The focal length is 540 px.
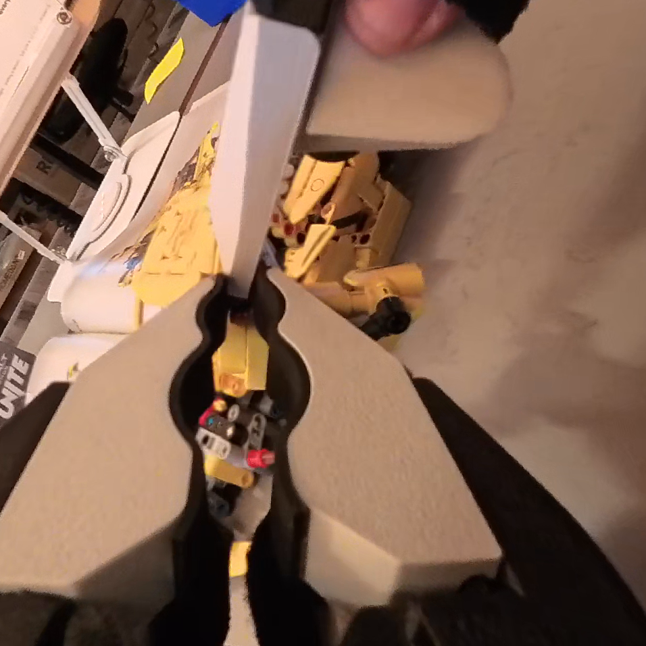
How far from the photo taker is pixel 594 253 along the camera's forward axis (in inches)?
7.23

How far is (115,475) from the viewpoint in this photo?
0.073 m

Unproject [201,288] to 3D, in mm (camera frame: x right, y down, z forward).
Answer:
(-29, -8, 120)

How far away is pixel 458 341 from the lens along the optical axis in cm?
20.2

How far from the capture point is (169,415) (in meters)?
0.085

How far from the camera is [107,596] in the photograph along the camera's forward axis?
60 mm

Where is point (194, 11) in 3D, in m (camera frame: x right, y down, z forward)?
(-0.146, -0.341, 0.584)

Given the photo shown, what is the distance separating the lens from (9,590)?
5.8 centimetres

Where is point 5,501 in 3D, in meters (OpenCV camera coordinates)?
(-0.043, 0.024, 0.068)

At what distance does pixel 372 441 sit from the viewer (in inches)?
3.34

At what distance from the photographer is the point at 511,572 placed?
69 millimetres

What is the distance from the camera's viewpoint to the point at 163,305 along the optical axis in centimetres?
22.9
